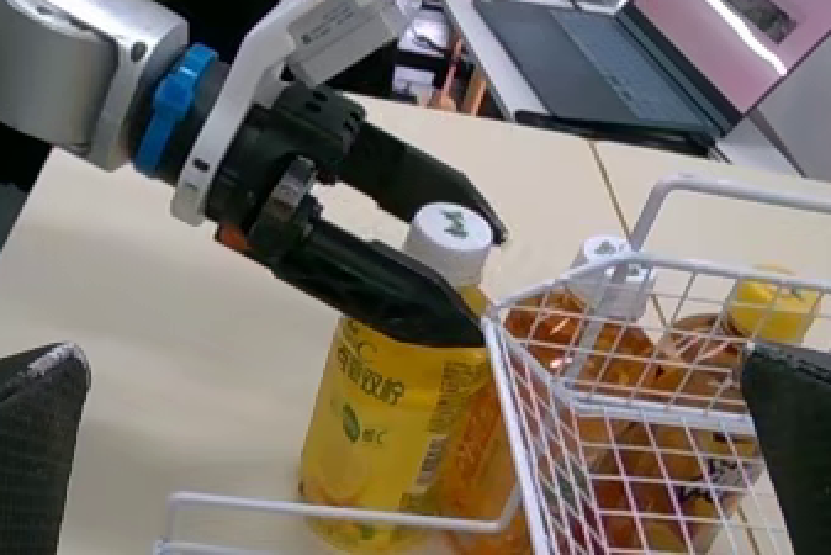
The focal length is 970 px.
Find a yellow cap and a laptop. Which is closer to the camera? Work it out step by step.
Yellow cap: at (777, 314), depth: about 34.9 cm
Laptop: at (745, 1), depth: about 114.6 cm
Comparison: 34.9 < 114.6
Closer to the camera: yellow cap
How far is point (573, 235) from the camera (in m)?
0.64
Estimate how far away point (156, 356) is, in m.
0.47
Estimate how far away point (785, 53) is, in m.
1.08
